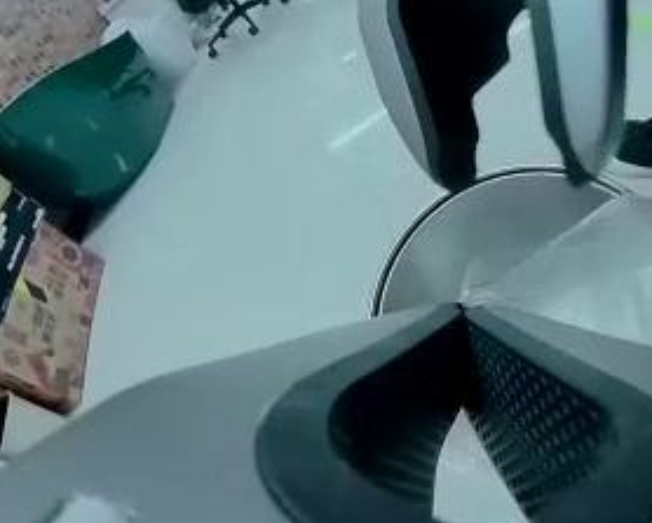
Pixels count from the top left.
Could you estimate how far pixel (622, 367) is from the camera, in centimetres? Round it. Pixel (622, 367) sits about 6 cm away.
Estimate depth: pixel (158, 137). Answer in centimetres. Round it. I'd estimate 188 cm.
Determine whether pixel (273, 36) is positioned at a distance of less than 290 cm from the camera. yep
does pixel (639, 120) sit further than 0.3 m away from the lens yep
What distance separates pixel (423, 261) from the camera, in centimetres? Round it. Estimated at 35 cm.
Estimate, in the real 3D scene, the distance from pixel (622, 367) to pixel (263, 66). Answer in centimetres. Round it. The distance is about 184 cm.
